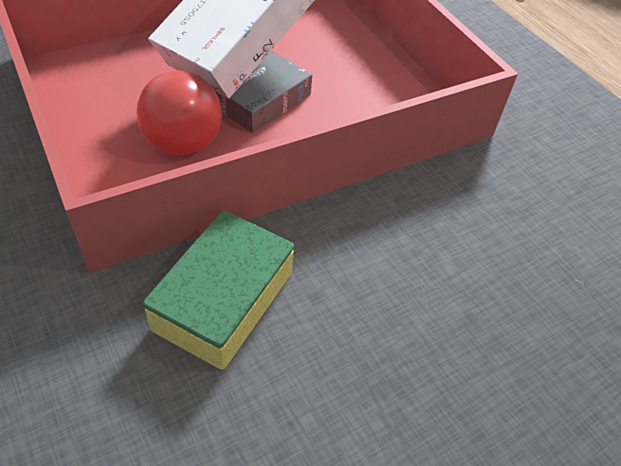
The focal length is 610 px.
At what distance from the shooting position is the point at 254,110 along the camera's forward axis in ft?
1.84

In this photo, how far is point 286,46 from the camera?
0.67 metres

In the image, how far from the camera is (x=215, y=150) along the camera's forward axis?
0.56 m

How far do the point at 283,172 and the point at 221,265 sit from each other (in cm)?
10.1

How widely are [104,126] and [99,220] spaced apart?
0.558 ft

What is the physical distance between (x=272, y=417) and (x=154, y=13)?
465mm

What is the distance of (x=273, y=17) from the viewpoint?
531 mm

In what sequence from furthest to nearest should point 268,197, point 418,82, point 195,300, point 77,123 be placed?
point 418,82 > point 77,123 > point 268,197 > point 195,300

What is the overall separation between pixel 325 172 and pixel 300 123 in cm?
9.5

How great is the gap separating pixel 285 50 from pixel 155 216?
0.960ft

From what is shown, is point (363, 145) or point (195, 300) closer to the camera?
point (195, 300)

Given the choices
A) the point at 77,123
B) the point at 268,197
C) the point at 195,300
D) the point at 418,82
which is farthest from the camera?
the point at 418,82

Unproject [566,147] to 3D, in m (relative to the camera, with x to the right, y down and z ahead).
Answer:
(0.254, -0.085, 0.603)

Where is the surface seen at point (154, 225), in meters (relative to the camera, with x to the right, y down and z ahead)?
(-0.120, -0.006, 0.469)

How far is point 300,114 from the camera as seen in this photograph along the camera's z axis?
0.60m

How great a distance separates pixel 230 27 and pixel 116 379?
30.4cm

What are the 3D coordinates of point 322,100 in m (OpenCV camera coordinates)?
(0.012, -0.135, 0.619)

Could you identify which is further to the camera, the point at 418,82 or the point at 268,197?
the point at 418,82

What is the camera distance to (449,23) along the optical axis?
598 mm

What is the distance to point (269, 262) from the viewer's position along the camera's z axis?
1.459 ft

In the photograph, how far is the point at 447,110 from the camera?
1.767ft

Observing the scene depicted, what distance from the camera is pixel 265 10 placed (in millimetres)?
520

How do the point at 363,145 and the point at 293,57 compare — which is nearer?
the point at 363,145
